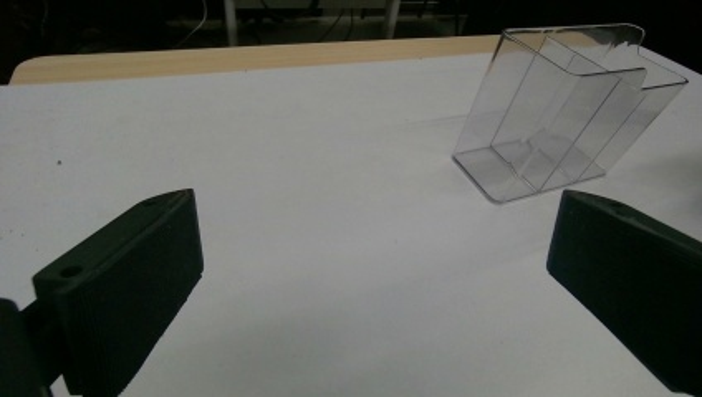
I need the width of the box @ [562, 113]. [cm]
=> Roughly 15.9 cm
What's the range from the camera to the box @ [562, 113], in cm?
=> Roughly 20.8 cm
